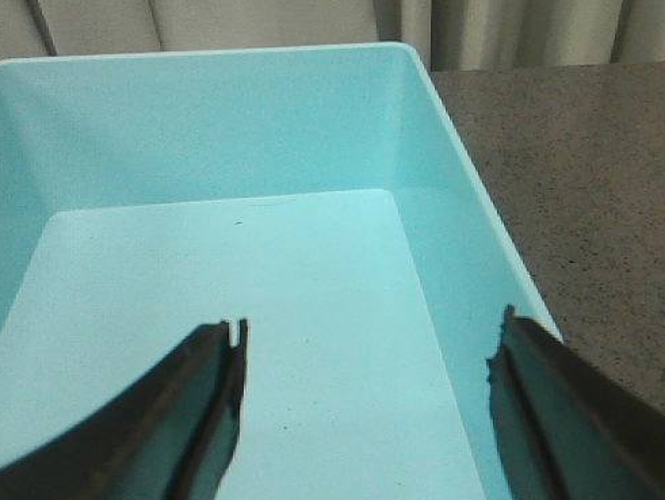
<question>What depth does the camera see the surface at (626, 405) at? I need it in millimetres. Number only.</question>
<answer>83</answer>
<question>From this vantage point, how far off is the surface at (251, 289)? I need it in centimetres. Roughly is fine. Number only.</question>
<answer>37</answer>
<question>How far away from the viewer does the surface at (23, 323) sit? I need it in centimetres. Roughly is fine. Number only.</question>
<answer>36</answer>
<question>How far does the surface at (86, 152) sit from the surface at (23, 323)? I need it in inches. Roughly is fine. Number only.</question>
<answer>4</answer>
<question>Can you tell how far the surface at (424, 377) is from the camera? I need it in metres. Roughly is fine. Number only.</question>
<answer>0.32</answer>
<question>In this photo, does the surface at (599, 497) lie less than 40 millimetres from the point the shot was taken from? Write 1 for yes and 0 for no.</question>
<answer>0</answer>
